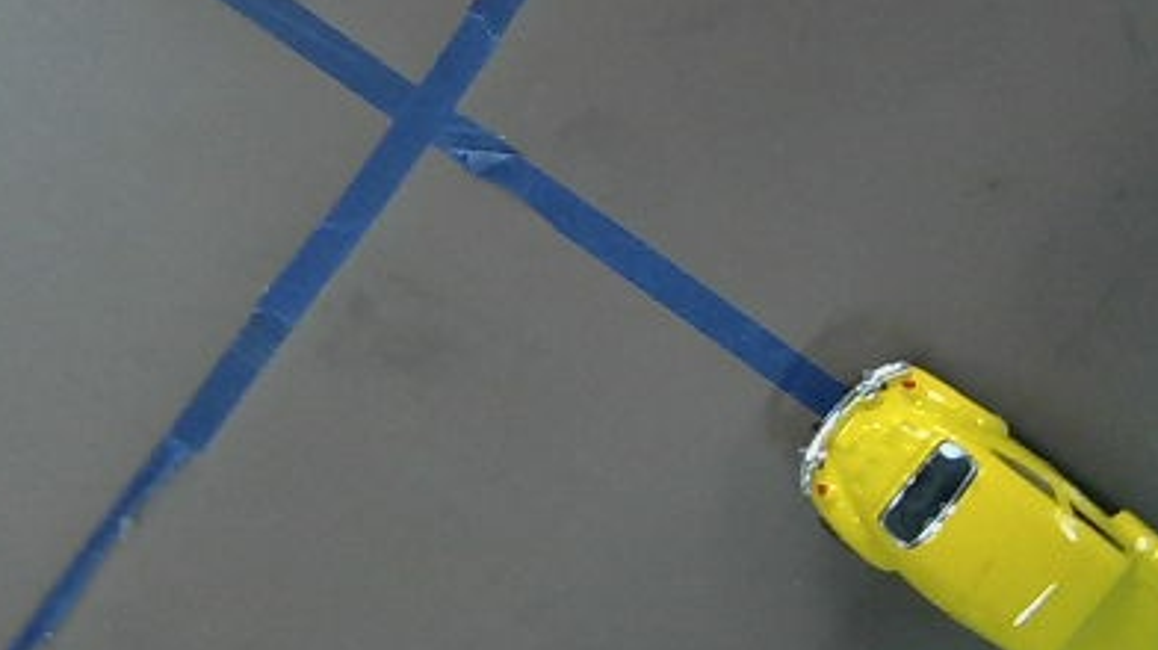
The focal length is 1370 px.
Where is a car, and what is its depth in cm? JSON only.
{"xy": [920, 480], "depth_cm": 32.1}
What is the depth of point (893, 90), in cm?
33.3
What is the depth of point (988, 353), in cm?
34.7
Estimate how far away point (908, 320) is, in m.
0.34
